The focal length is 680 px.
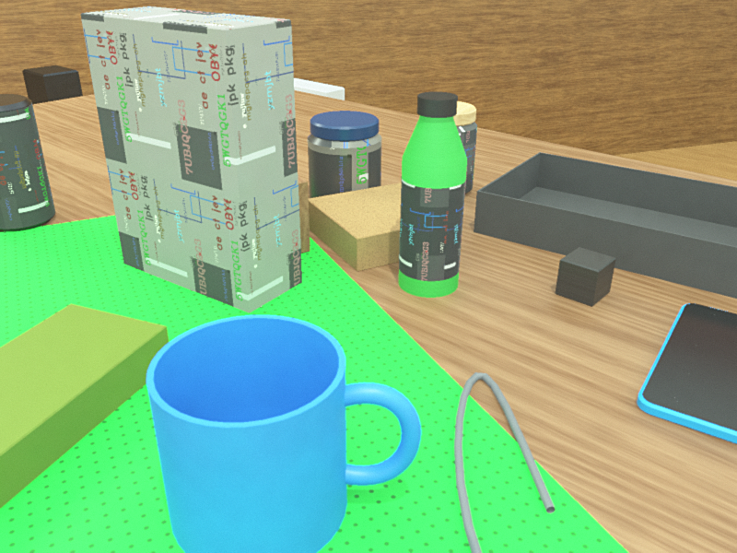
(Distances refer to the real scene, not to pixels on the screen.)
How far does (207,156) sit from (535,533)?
329 mm

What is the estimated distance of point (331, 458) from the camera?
0.314m

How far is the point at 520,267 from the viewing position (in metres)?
0.609

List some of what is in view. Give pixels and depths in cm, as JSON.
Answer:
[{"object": "bottle", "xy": [432, 200], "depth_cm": 52.0}, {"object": "box", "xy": [359, 225], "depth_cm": 61.0}, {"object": "mug", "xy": [269, 460], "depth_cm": 28.8}]

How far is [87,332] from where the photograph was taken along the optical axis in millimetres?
450

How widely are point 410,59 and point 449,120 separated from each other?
2.429 metres

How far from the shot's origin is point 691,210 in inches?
27.77

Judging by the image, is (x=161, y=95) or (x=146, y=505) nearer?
(x=146, y=505)

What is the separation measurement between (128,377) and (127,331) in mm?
36

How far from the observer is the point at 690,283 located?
576mm

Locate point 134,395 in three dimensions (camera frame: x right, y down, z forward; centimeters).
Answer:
(-15.0, 7.7, 43.8)

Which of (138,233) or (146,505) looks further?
(138,233)

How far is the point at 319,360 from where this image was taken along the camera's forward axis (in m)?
0.352

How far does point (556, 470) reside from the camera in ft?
1.247

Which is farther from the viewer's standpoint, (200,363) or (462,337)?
(462,337)

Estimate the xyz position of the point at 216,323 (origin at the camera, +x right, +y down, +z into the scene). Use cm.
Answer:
(-7.8, 2.4, 35.1)

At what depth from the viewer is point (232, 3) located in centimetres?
248.4

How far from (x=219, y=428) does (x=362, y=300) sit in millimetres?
284
